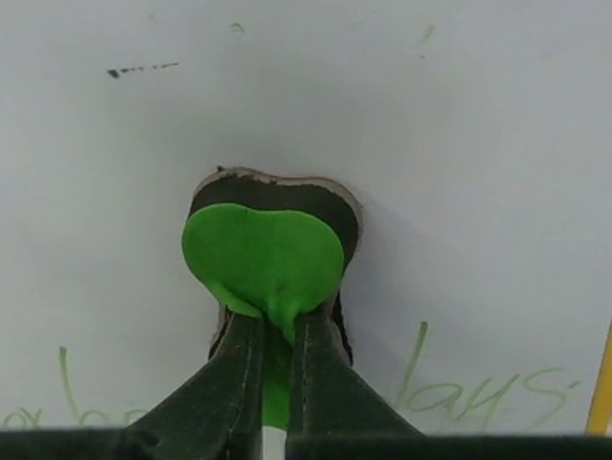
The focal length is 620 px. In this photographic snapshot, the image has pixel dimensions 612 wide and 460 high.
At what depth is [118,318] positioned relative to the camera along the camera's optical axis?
175mm

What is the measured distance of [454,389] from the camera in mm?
180

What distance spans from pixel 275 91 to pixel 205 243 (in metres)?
0.035

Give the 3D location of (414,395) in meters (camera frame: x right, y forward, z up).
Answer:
(0.032, 0.183, -0.049)

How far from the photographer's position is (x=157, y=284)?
0.165m

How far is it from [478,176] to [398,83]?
27 mm

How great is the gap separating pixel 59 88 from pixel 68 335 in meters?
0.084

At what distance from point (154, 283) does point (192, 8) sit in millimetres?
77

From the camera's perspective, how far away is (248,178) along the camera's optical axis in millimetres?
135

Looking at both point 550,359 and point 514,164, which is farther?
point 550,359

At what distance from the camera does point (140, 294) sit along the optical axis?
0.168 m

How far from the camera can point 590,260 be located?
0.141m

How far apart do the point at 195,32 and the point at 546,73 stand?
2.56 inches

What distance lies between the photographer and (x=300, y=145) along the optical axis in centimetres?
13.1

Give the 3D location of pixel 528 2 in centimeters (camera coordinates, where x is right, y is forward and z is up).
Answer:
(3.8, 10.6, 3.9)

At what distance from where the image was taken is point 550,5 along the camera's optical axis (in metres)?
0.106

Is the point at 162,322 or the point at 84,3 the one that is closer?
the point at 84,3

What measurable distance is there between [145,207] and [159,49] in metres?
0.042

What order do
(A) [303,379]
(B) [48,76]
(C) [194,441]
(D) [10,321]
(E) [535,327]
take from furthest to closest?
1. (D) [10,321]
2. (E) [535,327]
3. (B) [48,76]
4. (A) [303,379]
5. (C) [194,441]

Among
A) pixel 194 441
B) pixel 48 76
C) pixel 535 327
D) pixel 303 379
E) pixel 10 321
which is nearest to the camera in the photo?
pixel 194 441

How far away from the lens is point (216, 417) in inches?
3.25

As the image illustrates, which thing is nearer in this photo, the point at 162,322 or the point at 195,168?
the point at 195,168

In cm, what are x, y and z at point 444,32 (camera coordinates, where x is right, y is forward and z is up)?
(2.5, 11.1, 3.5)
